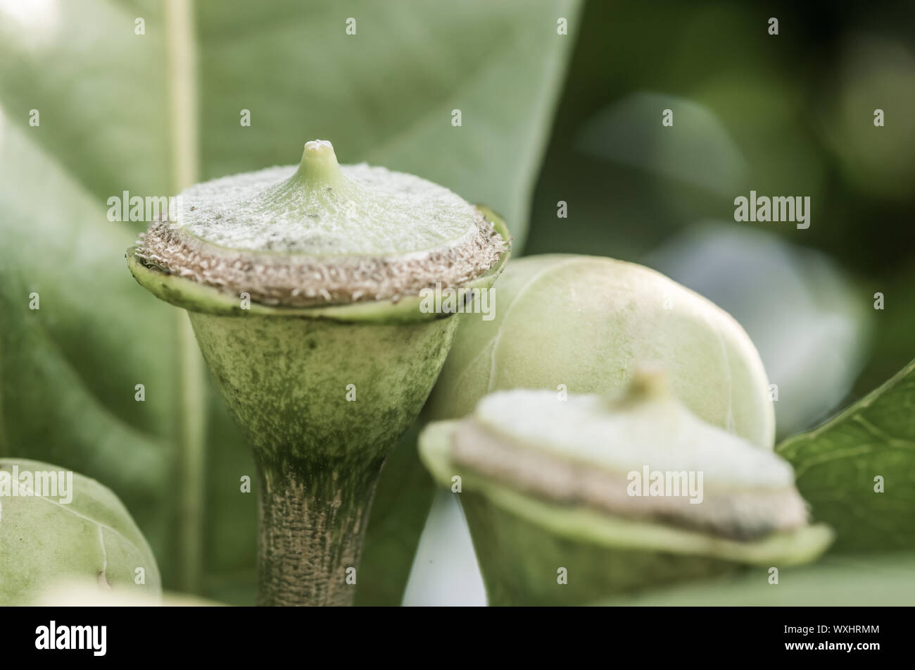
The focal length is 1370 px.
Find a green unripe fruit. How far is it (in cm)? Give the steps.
Position in the image: (614, 493)
Opposite edges: (431, 471), (830, 534)
Size in pixels = sqrt((830 - 431)^2 + (534 - 471)^2) = 404 px
Real size: about 1.6 cm
Depth = focal length * real size / size in pixels = 1370 * 1.6 / 404 = 5.4 cm
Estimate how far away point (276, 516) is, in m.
0.07
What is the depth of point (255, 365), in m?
0.06
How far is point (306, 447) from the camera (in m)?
0.06
